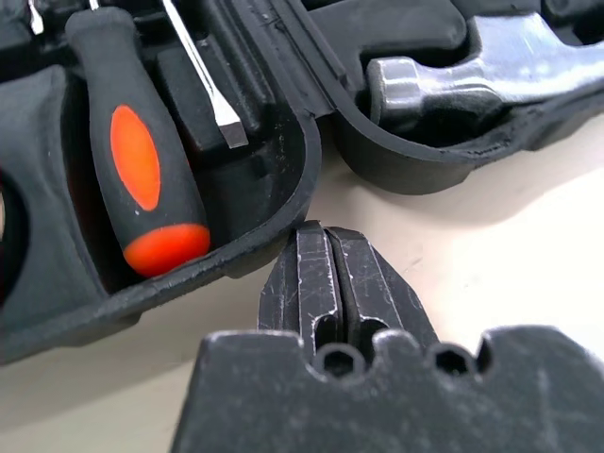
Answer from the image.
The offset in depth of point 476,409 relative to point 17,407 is -2 in.
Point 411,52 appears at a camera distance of 5 in.
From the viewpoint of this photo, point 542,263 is 4 in away.
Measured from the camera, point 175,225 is 4 in away.
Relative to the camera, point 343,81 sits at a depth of 4 in.
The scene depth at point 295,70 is 4 in.
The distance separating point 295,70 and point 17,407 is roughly 5 in.
